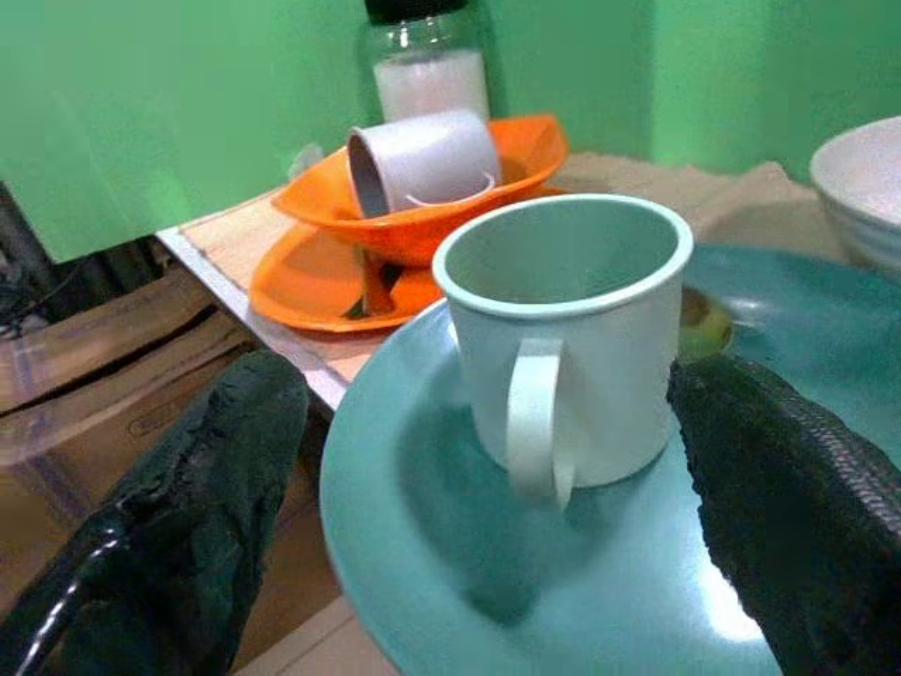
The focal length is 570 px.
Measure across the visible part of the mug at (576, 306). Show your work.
Real size ≈ 10.4 cm
Edges: (547, 197), (623, 478)
Apparent size = √((623 - 547)² + (478 - 197)²) = 291 px
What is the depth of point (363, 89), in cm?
56.7
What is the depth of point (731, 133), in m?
0.388
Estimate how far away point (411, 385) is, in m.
0.235
